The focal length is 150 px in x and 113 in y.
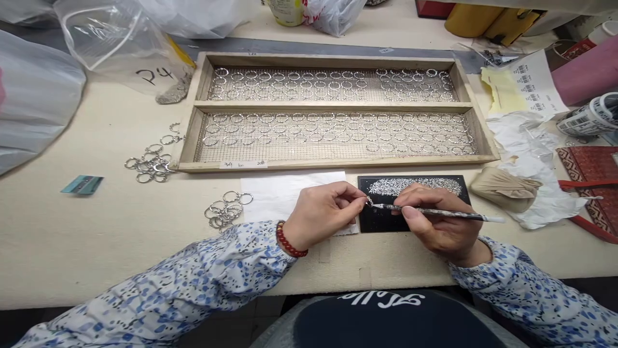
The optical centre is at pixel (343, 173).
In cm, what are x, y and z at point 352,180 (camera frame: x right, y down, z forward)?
(1.4, 1.5, 24.4)

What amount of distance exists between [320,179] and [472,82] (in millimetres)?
423

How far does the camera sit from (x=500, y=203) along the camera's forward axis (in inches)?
9.15

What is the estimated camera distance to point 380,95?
0.933 feet

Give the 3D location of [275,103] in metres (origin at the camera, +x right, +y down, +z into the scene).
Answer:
(-0.109, -0.148, 0.244)

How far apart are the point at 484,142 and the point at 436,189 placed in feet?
0.66

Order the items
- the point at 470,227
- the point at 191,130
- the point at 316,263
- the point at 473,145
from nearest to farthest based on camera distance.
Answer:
the point at 470,227
the point at 316,263
the point at 191,130
the point at 473,145

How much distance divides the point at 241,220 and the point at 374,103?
31.4cm

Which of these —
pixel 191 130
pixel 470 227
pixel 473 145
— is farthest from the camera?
pixel 473 145

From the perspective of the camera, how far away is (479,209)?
0.790 feet

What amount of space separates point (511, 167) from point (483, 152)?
5.9 centimetres

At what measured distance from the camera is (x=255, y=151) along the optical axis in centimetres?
23.7

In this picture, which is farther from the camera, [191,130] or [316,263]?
[191,130]

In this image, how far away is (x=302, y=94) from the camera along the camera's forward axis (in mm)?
273

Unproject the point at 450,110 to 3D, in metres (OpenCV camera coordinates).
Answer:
(0.192, -0.149, 0.275)

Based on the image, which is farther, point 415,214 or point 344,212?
point 344,212

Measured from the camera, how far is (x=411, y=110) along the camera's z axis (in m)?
0.27

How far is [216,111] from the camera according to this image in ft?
0.83

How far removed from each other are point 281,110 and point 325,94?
0.09 metres

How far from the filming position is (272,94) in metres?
0.27

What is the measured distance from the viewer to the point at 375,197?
23.4 cm

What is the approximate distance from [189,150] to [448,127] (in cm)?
42.4

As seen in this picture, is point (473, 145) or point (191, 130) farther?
point (473, 145)
